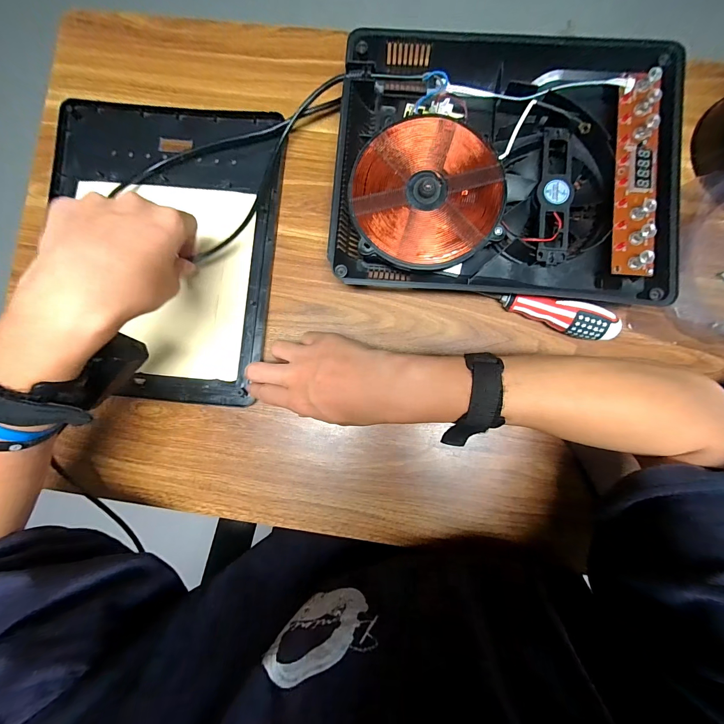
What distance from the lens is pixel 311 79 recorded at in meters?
0.399

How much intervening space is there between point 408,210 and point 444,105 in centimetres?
14.1

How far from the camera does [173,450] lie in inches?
14.63

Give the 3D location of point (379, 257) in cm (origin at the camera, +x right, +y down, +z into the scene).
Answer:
(1.8, -10.8, 33.2)

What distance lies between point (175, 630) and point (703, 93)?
0.782m

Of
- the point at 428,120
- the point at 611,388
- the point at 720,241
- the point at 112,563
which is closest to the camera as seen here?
the point at 611,388

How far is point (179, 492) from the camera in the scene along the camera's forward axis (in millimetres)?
369

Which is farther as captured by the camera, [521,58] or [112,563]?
[521,58]

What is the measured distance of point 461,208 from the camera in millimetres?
328

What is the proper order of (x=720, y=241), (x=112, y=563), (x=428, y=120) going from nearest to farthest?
(x=112, y=563)
(x=428, y=120)
(x=720, y=241)

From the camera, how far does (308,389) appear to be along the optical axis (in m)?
0.280

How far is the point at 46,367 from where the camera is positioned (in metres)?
0.201

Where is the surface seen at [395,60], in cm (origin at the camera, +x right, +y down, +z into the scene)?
(3.8, -34.2, 36.4)

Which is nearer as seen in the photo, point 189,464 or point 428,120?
point 428,120

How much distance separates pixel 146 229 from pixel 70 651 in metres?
0.282

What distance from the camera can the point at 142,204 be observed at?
0.789 ft

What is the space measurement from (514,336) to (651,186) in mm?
197

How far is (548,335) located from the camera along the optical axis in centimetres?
36.5

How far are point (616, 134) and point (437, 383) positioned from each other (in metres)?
0.337

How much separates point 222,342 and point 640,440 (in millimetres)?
397

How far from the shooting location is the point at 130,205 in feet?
0.771

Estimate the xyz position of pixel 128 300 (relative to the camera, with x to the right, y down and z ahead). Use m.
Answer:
(-0.158, -0.041, 0.216)

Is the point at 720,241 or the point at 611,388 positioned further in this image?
the point at 720,241
